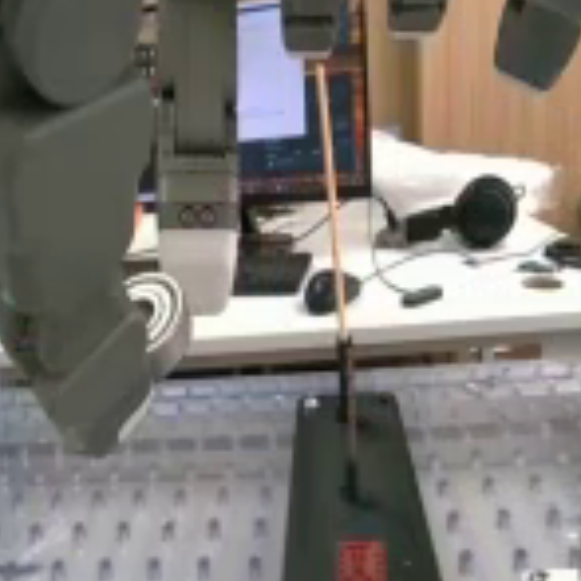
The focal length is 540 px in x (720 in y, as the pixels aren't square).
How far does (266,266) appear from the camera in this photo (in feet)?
3.172

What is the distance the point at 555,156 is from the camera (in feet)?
7.964

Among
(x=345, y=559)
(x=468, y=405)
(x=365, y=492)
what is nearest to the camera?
(x=345, y=559)

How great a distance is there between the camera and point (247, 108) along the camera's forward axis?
1032mm

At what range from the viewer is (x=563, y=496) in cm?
30.5

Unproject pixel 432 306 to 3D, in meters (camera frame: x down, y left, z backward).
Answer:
(0.016, -0.204, -0.785)

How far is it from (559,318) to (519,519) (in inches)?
19.43

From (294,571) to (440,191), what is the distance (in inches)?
36.29

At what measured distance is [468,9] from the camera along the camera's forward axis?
2317 mm

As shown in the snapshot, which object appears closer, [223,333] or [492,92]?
[223,333]

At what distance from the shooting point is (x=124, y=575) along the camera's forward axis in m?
0.280

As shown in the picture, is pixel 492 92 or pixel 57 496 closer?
pixel 57 496

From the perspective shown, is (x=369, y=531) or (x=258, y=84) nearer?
(x=369, y=531)

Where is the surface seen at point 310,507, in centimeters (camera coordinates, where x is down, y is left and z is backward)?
(8.9, -1.1, -30.3)

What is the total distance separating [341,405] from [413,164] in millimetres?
789

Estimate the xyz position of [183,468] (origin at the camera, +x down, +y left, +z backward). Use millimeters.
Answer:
(86, 69, -357)

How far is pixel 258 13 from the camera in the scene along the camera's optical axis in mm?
1014

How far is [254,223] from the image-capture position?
1170 millimetres

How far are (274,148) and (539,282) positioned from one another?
496 mm

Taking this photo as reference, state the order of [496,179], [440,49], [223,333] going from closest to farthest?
[223,333] → [496,179] → [440,49]

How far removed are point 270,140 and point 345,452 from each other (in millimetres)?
749

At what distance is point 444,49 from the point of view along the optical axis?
2.341 m

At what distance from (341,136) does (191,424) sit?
692 mm
